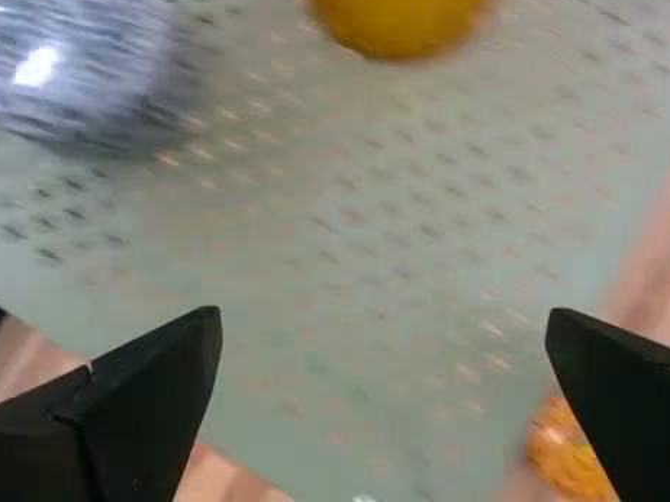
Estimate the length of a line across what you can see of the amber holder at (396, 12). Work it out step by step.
Physical size: about 5.4 cm
Edge pixels: (316, 21), (476, 21)
Size in pixels = 476 - 316 = 160 px
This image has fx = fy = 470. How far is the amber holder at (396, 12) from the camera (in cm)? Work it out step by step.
Distance from the camera = focal length * physical size / size in pixels = 470 * 5.4 / 160 = 15.9 cm
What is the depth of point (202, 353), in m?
0.10
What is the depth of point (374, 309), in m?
0.15
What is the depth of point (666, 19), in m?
0.16
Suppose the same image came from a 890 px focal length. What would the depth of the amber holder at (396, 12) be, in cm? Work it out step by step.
Distance from the camera = focal length * physical size / size in pixels = 890 * 5.4 / 160 = 30.0 cm
